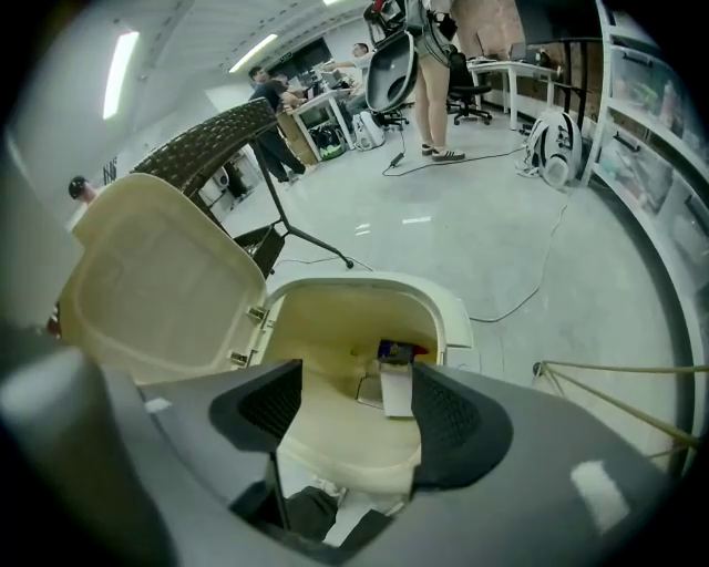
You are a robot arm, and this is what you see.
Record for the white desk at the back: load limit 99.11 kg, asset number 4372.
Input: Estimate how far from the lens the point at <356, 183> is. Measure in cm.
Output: 120.7 cm.
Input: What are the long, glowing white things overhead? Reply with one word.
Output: Lights
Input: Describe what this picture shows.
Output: A gripper reaches toward an open container with a few small items inside, in a bright room where several people are near desks.
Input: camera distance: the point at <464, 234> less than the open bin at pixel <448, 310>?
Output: No.
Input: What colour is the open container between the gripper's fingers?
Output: The open container is cream or pale yellow.
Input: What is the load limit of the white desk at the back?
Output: The load limit of the white desk is 99.11 kg.
